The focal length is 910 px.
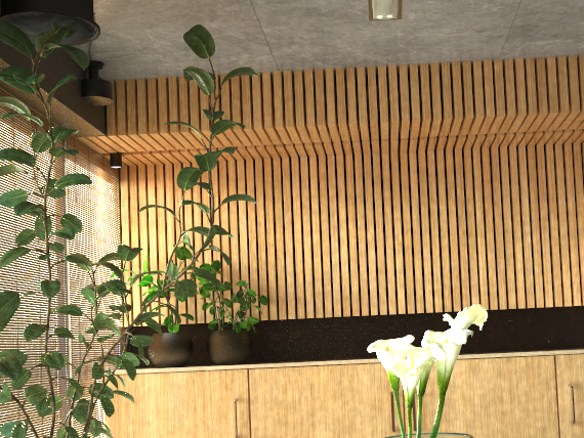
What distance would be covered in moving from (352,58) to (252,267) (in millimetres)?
2170

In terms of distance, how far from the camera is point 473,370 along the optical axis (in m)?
7.09

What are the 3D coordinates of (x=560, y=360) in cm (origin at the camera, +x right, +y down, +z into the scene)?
(213, 112, 702)

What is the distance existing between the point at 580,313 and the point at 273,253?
2768mm

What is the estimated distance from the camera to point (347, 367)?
23.6ft

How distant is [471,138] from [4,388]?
14.0 ft

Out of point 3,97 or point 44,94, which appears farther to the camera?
point 44,94

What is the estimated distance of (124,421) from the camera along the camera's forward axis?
7.33 meters

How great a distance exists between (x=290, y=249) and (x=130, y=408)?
192cm

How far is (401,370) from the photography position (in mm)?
2044

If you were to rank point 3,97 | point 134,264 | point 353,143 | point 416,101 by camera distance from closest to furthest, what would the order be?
point 3,97 < point 416,101 < point 353,143 < point 134,264

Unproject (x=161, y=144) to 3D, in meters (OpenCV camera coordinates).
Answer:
(-1.05, -0.59, 7.53)

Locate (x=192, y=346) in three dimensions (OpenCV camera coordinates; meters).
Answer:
(-0.84, 1.07, 7.65)

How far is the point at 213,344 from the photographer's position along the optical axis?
750cm

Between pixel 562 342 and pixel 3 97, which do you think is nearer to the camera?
pixel 3 97

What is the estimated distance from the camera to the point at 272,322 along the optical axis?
8.12 metres

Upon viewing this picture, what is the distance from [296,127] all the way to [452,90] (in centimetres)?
124

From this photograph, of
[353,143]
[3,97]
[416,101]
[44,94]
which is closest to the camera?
[3,97]

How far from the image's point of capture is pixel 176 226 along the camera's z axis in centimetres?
813

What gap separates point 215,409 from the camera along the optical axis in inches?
286

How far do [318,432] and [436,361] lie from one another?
17.4 ft

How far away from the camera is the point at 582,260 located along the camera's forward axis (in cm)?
770

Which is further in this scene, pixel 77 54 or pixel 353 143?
pixel 353 143
